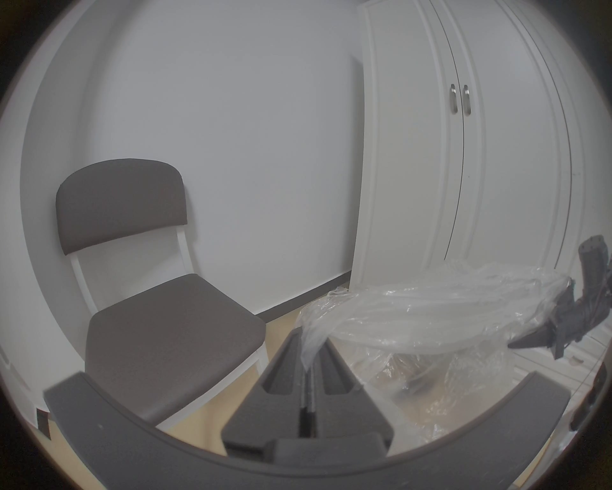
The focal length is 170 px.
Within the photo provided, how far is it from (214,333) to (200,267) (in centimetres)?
38.1

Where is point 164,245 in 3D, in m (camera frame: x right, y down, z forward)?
(-0.474, -0.001, 0.448)

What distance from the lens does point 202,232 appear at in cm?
53.2

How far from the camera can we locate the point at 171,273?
484mm

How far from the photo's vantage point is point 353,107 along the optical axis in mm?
789

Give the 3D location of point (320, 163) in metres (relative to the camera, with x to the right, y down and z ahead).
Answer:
(0.075, -0.412, 0.773)

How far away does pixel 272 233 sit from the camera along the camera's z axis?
0.724 metres

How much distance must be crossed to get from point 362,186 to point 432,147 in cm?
32.5

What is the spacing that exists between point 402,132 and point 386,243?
44.8cm

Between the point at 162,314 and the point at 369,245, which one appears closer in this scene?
the point at 162,314

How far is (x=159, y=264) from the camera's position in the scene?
44.7cm

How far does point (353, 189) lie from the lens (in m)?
0.989

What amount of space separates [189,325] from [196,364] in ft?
0.334

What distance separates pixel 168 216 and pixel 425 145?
0.854m

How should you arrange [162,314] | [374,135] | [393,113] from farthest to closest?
[374,135] > [393,113] > [162,314]

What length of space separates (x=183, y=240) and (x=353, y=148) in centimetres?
98.3

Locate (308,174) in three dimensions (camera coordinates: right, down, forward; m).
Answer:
(0.013, -0.337, 0.751)

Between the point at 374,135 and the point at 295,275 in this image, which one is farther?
the point at 295,275

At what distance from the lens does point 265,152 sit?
1.931 feet

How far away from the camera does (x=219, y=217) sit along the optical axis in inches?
21.94

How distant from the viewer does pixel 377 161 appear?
600mm

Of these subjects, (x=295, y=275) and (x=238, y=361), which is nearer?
(x=238, y=361)

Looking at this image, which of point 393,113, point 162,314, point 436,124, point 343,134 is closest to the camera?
point 162,314
